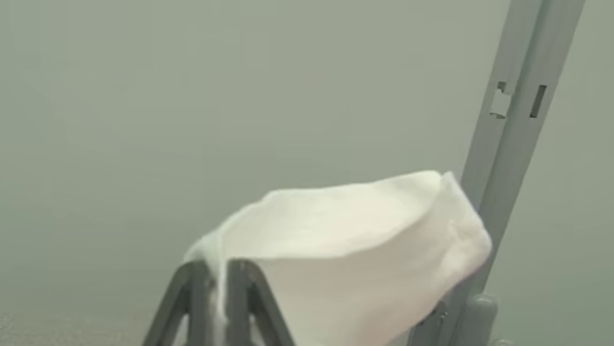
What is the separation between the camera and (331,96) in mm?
521

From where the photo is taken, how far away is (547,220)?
579 mm

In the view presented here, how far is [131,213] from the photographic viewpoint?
0.545m

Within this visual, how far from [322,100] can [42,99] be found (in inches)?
9.94

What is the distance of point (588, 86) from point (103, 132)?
422 mm

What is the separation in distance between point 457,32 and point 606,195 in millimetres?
210

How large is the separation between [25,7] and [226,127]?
0.665ft

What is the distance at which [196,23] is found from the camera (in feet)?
1.620

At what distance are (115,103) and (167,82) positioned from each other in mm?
51

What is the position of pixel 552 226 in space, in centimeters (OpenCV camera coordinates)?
(22.8, 5.3, 58.0)

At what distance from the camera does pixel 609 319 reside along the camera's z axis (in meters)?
0.624

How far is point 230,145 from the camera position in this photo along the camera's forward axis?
52.8 centimetres

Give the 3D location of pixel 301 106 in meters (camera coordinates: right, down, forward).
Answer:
(-0.006, -0.058, 0.522)

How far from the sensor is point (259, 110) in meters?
0.519

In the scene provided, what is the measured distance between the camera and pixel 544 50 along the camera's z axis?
51.9cm

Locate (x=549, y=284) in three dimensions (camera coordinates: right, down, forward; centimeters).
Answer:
(23.8, 11.3, 60.5)

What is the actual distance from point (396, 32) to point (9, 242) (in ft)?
1.386

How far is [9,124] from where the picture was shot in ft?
1.658
